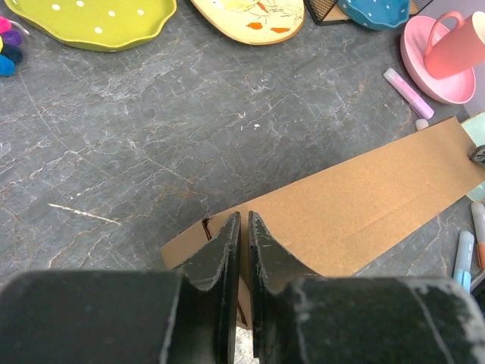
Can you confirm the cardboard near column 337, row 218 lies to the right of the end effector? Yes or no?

Yes

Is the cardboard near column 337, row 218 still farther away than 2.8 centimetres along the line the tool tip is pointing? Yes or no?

No

